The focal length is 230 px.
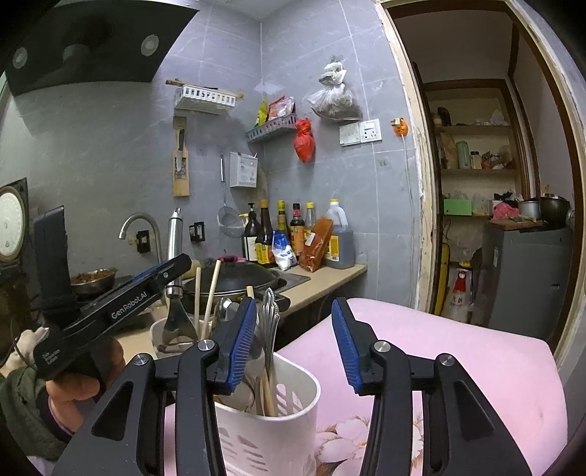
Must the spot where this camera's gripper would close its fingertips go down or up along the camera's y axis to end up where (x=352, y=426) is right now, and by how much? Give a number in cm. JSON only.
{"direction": "down", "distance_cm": 16.2}

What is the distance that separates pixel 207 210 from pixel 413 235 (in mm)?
808

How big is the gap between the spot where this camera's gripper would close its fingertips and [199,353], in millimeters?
67

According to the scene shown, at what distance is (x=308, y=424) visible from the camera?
4.00 inches

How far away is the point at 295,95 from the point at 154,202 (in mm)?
790

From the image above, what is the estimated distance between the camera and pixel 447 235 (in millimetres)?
1612

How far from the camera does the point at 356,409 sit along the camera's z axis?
20.3cm

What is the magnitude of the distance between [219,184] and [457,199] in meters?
1.711

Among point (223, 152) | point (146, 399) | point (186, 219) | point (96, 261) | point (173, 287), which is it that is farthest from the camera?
point (223, 152)

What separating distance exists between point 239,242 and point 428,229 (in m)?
0.792

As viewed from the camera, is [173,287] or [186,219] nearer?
[173,287]

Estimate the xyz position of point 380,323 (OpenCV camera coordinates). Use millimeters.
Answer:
(169, 148, 382)

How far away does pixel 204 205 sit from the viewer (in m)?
0.890

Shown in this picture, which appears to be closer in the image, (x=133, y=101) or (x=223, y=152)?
(x=133, y=101)

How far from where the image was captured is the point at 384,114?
669 mm

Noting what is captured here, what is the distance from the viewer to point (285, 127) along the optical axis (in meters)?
0.874

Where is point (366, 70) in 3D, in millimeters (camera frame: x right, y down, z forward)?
(299, -692, 659)

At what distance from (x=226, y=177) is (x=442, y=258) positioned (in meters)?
1.530

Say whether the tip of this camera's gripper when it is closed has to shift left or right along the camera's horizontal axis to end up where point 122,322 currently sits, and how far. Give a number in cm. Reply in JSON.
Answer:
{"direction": "left", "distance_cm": 11.1}

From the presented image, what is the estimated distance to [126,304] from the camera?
11.6cm

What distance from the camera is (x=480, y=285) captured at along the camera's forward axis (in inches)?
42.59

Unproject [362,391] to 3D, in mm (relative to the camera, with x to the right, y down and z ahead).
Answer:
(26, 53, 66)

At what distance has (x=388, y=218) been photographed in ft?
2.441

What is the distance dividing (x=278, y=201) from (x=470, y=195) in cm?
163.5

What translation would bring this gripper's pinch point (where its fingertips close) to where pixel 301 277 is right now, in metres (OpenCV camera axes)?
(0.034, 0.072, 0.607)

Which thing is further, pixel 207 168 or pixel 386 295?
pixel 207 168

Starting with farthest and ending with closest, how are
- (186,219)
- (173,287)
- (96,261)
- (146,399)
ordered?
(186,219) > (96,261) > (173,287) > (146,399)
